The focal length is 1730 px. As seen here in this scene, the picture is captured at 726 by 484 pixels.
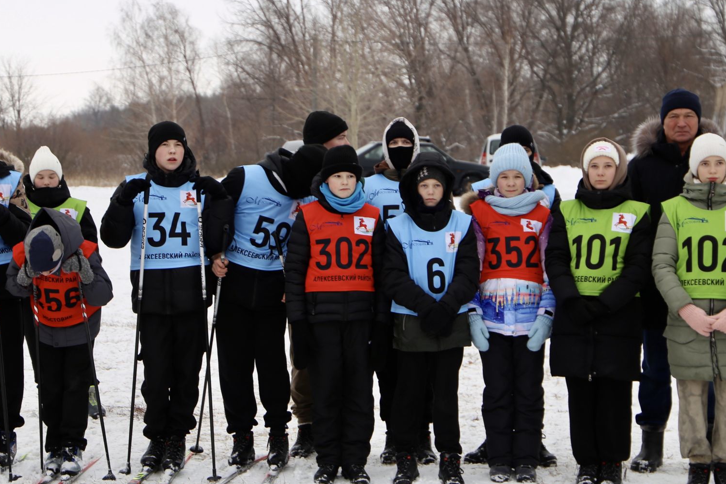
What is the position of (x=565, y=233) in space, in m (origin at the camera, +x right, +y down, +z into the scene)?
(1.00, -0.04, 8.54)

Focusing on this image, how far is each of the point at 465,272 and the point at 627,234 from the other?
82cm

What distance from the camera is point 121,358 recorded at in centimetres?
1452

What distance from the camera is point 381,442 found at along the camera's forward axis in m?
10.5

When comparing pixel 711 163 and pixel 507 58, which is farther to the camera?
pixel 507 58

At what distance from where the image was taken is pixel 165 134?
29.2 feet

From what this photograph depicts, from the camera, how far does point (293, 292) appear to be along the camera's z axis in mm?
8548

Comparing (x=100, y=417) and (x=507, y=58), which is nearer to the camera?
(x=100, y=417)

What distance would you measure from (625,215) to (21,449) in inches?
145

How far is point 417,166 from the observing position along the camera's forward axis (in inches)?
346

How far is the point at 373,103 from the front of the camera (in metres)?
63.9

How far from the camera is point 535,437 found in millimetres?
8768

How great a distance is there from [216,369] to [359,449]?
216 inches

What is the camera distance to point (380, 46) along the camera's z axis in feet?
227

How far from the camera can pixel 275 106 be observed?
257ft

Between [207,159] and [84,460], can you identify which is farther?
[207,159]

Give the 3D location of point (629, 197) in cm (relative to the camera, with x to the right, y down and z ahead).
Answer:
(133, -22, 858)

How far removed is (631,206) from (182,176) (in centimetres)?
235

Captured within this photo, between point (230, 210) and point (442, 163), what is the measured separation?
116cm

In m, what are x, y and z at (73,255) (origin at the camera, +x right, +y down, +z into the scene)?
(-1.48, 0.07, 8.82)

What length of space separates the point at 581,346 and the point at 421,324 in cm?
80
